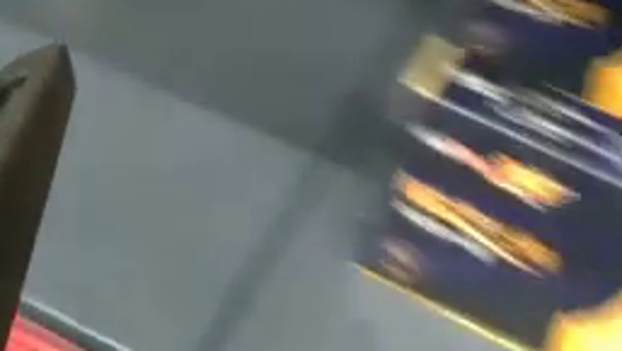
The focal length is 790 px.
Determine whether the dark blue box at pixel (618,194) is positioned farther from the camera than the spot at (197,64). No.
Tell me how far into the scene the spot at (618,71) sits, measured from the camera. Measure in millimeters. The z-distance from the camera to the spot at (618,71) is 404 mm.
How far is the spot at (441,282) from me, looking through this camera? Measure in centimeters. The depth of the spot at (441,282) is 31.5 cm.
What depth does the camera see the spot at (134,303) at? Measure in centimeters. The spot at (134,303) sits 31.0 cm from the camera.
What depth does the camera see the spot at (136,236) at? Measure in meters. From the viewpoint of this photo, the spot at (136,236) is 0.329 m away.
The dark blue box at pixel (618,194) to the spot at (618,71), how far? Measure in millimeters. Going straight from the dark blue box at pixel (618,194) to the spot at (618,71) covers 178 mm.
